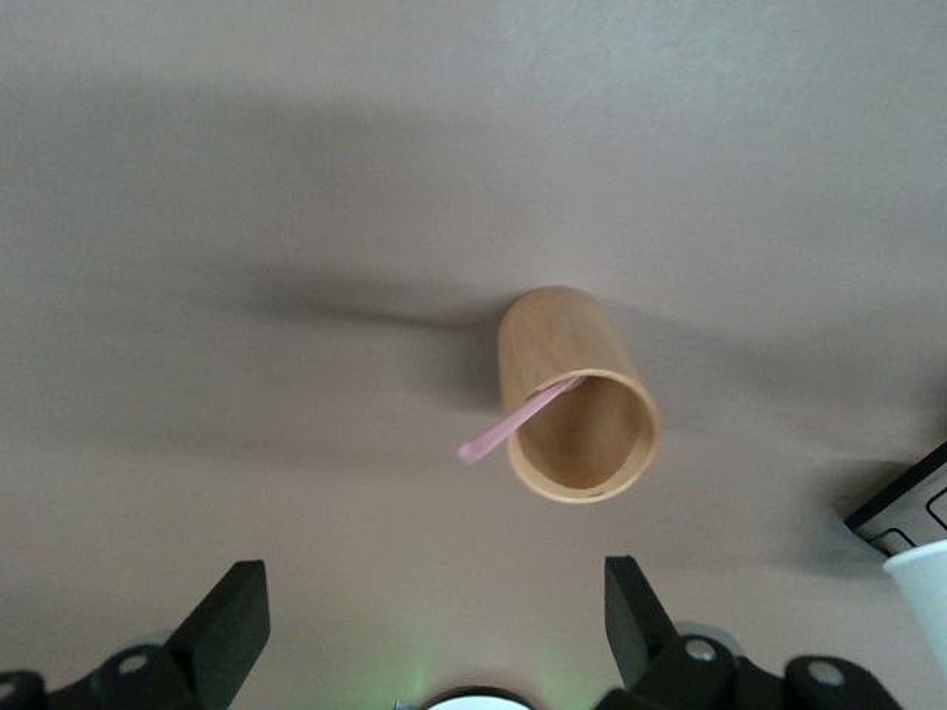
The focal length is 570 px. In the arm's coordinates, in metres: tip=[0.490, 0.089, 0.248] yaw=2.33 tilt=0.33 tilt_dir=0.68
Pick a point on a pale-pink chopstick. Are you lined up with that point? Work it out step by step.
Pale-pink chopstick: at (478, 447)
Going straight down, the gripper lands at: (466, 287)
Gap right in the image ≈ 0.010 m
Gap up in the image ≈ -0.001 m
Image right, in the arm's axes = (cos(yaw), sin(yaw)) = (cos(2.33), sin(2.33)) = (-0.688, 0.725)
Image up, in the arm's axes = (-sin(yaw), cos(yaw)) = (-0.725, -0.688)
Move = gap right * image right + gap up * image up = 0.010 * (-0.688, 0.725) + (-0.001) * (-0.725, -0.688) = (-0.006, 0.008) m
Target = tip + move = (0.490, 0.089) + (-0.006, 0.008) = (0.484, 0.097) m
Length of the move = sqrt((-0.006)^2 + 0.008^2) = 0.010 m
Lined up (within 0.02 m)? 0.010 < 0.02, so yes
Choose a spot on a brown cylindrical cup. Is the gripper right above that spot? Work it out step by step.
Brown cylindrical cup: at (586, 447)
Going straight down, the gripper lands at: (466, 287)
Gap right in the image ≈ 0.071 m
Gap up in the image ≈ -0.065 m
Image right, in the arm's axes = (cos(yaw), sin(yaw)) = (cos(2.33), sin(2.33)) = (-0.688, 0.725)
Image up, in the arm's axes = (-sin(yaw), cos(yaw)) = (-0.725, -0.688)
Move = gap right * image right + gap up * image up = 0.071 * (-0.688, 0.725) + (-0.065) * (-0.725, -0.688) = (-0.002, 0.096) m
Target = tip + move = (0.490, 0.089) + (-0.002, 0.096) = (0.488, 0.185) m
Length of the move = sqrt((-0.002)^2 + 0.096^2) = 0.096 m
Lined up (within 0.02 m)? 0.096 >= 0.02, so no
